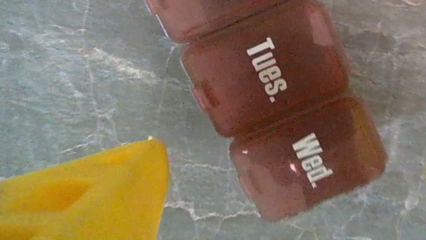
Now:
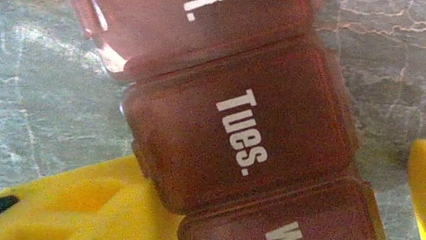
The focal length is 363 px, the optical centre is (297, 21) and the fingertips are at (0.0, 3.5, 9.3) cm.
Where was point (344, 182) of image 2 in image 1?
[344, 99]
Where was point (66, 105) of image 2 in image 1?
[120, 51]
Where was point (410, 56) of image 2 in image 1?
[385, 12]
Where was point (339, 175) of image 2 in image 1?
[340, 94]
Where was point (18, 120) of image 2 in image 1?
[81, 64]
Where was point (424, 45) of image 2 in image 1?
[395, 4]
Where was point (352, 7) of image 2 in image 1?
out of view
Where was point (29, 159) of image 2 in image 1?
[88, 96]
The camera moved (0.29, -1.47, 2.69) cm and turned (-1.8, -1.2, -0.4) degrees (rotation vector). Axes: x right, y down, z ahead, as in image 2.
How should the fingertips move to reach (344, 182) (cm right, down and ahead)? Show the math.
Same point in image 1: (344, 99)
Lens distortion: small
Without the rotation = (344, 99) rotated by (1.8, 1.2, 0.4) degrees = (351, 88)
Shift in y = 88 - 182 = -94 px
Pixels from centre = 88 - 21 = 67 px
Depth = (focal length * move down - pixels from centre * move ahead) / shift = (363 * (-1.47) - 67 * 2.69) / (-94) = (-533.61 - 180.23) / (-94) = -713.84 / (-94) = 7.6 cm
Right of the camera = (x - centre x) * depth / focal length = (344 - 297) * 7.6 / 363 = 1.0 cm
Down from the camera = (y - centre y) * depth / focal length = (182 - 21) * 7.6 / 363 = 3.4 cm
From the fingertips = (right, down, depth) - fingertips = (1.0, 3.4, 7.6) - (0.0, 3.5, 9.3) = (1.0, -0.1, -1.7) cm
Would the fingertips close on that exact spot? yes
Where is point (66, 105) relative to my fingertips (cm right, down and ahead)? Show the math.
Same point in image 1: (120, 51)
Lens distortion: small
Without the rotation = (120, 51) rotated by (1.8, 1.2, 0.4) degrees = (130, 38)
Shift in y = 38 - 105 = -67 px
Pixels from centre = 38 - 21 = 17 px
Depth = (focal length * move down - pixels from centre * move ahead) / shift = (363 * (-1.47) - 17 * 2.69) / (-67) = (-533.61 - 45.73) / (-67) = -579.34 / (-67) = 8.6 cm
Right of the camera = (x - centre x) * depth / focal length = (66 - 297) * 8.6 / 363 = -5.5 cm
Down from the camera = (y - centre y) * depth / focal length = (105 - 21) * 8.6 / 363 = 2.0 cm
From the fingertips = (right, down, depth) - fingertips = (-5.5, 2.0, 8.6) - (0.0, 3.5, 9.3) = (-5.5, -1.5, -0.7) cm
Would the fingertips close on that exact spot? no
